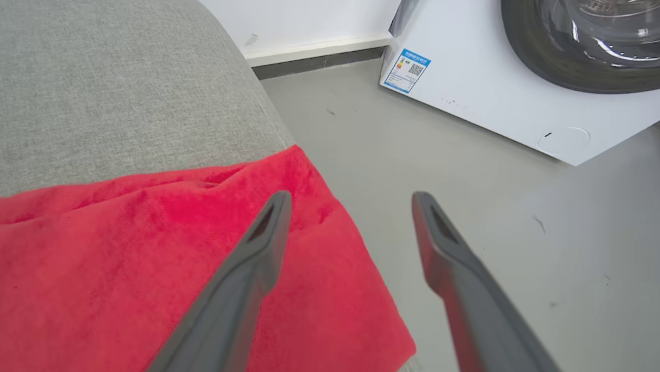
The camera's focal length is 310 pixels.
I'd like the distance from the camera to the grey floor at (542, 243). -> 71.9 centimeters
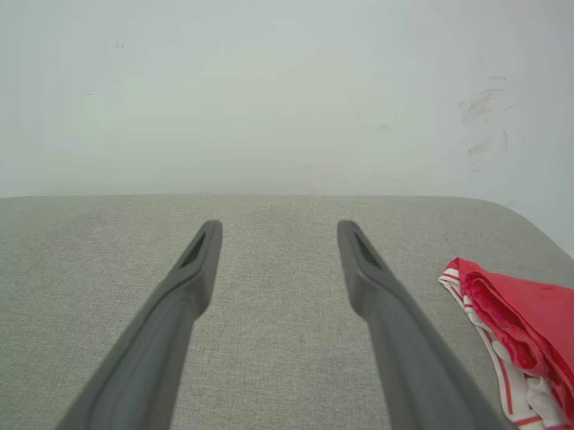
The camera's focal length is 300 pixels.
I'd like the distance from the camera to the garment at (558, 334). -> 22.5 centimeters
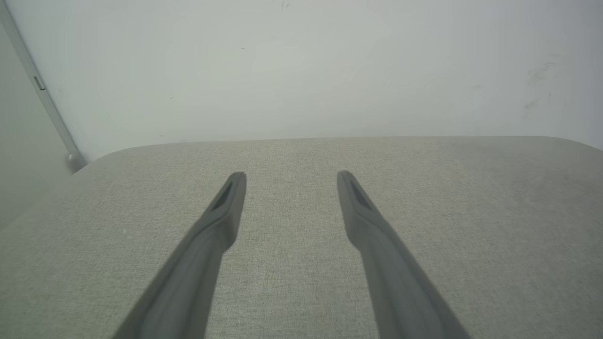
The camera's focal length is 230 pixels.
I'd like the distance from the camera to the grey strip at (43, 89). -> 60.2 centimeters
